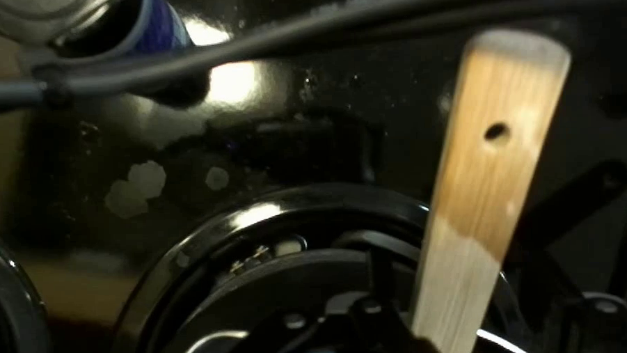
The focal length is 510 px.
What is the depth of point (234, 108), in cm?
25.0
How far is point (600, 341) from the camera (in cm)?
10.9
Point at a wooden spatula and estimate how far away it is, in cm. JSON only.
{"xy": [515, 65], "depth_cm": 10.6}
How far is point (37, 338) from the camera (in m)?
0.245
